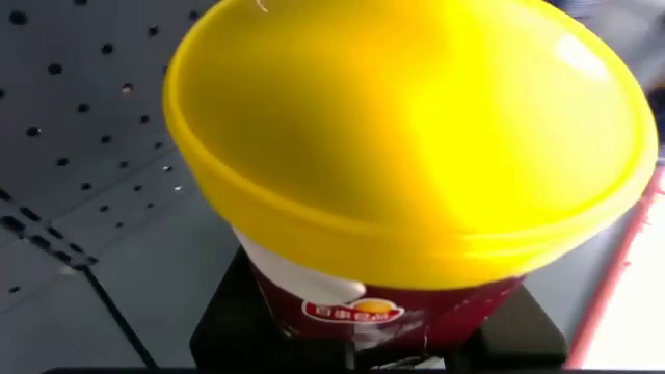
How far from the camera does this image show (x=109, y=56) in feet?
0.596

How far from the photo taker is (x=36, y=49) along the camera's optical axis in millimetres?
158

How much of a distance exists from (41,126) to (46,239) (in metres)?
0.084

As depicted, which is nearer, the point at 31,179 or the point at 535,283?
the point at 31,179

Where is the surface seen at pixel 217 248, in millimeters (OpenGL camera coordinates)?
(-89, -40, -264)

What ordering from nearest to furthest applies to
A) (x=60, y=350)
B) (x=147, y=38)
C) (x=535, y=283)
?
(x=147, y=38) < (x=60, y=350) < (x=535, y=283)

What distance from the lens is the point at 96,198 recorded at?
229 mm

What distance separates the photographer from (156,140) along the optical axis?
0.770ft

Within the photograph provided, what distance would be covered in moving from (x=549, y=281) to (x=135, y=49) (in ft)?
1.074

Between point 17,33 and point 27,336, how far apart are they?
18.8 cm

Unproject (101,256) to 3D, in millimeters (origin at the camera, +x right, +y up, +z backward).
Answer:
(-174, -44, -255)

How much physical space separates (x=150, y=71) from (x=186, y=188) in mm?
104

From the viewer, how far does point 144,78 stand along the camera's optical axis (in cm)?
20.2

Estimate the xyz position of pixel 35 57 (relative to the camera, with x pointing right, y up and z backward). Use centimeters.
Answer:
(-14.1, 6.7, -15.9)

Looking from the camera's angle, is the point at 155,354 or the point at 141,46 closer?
the point at 141,46

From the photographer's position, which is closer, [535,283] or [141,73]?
[141,73]

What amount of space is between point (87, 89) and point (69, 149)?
3.9cm

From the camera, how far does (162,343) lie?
0.226 metres

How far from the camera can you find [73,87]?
178mm

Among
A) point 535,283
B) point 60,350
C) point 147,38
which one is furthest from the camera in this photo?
point 535,283

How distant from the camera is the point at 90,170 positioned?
0.703ft

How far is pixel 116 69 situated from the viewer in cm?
18.8

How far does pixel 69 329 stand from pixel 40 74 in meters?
0.164
